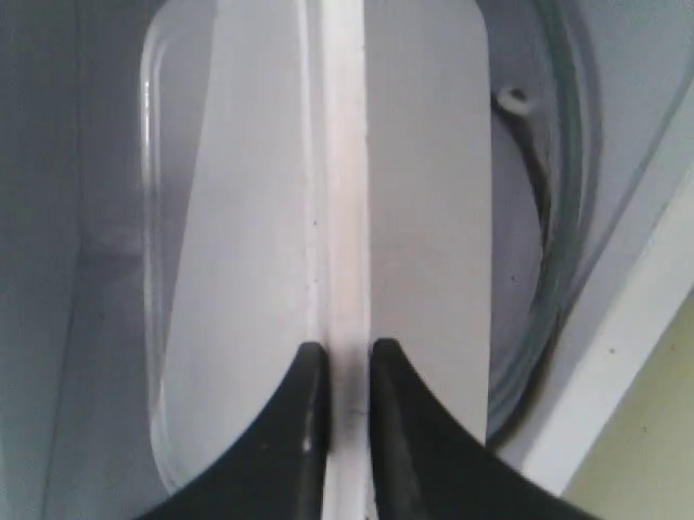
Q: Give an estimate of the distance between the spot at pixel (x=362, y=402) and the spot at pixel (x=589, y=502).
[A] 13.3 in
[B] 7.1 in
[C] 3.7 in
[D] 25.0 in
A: [B] 7.1 in
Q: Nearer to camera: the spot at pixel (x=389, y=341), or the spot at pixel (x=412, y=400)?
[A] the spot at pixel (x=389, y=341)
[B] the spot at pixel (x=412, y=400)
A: [B] the spot at pixel (x=412, y=400)
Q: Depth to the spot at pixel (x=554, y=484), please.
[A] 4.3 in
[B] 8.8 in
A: [B] 8.8 in
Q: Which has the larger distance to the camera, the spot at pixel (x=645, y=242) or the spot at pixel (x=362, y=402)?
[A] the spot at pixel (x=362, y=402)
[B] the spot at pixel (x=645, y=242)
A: [B] the spot at pixel (x=645, y=242)
